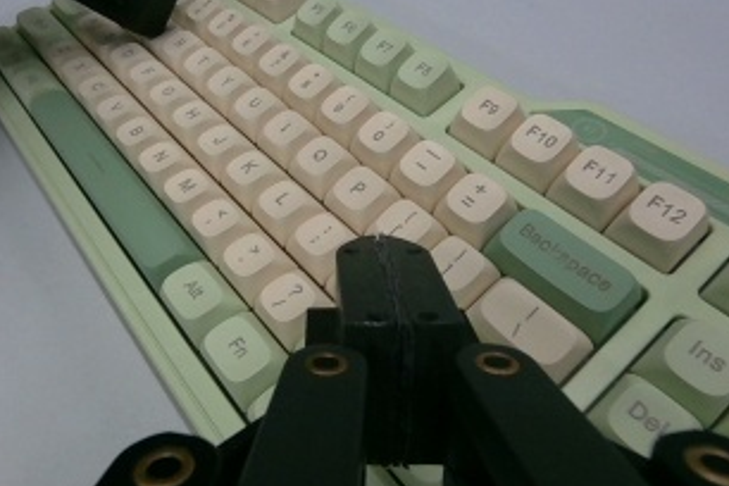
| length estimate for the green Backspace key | 0.036 metres |
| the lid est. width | lid not found |
